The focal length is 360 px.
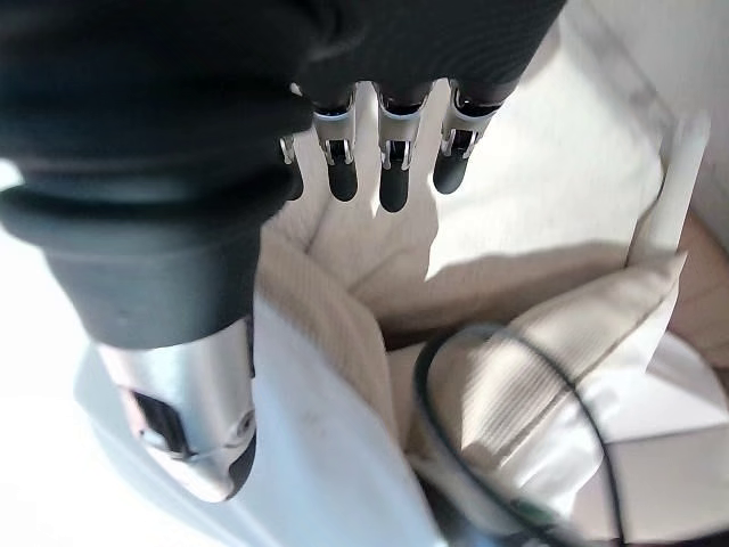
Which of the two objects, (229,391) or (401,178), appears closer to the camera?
(229,391)

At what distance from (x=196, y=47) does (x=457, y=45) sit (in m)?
0.053

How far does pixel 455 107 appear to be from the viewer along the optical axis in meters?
0.130

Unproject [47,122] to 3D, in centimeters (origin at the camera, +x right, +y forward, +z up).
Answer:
(-4.4, 5.3, 2.5)

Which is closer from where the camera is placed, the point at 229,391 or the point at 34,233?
the point at 34,233

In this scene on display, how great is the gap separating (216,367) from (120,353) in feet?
0.066

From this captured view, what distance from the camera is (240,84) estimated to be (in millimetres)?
58

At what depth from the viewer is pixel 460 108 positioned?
128mm

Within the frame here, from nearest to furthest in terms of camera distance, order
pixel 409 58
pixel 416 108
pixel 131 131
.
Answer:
pixel 131 131, pixel 409 58, pixel 416 108

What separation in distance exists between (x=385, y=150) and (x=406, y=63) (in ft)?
0.349

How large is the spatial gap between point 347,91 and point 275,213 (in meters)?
0.089

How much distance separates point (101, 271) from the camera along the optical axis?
0.066 meters

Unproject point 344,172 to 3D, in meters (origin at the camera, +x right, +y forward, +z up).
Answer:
(-0.002, 0.195, 0.064)

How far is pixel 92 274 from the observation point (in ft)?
0.219

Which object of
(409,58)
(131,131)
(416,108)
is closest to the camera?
(131,131)

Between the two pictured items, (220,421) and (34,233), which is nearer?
(34,233)

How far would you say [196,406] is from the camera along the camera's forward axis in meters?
0.087

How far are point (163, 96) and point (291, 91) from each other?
0.073ft

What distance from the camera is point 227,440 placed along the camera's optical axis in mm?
98

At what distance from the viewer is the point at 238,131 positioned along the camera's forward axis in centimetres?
6.0

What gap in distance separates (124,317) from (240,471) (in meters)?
0.061

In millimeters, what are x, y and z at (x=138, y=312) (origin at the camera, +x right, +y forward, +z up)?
(-41, 71, -4)

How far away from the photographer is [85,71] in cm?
5.1
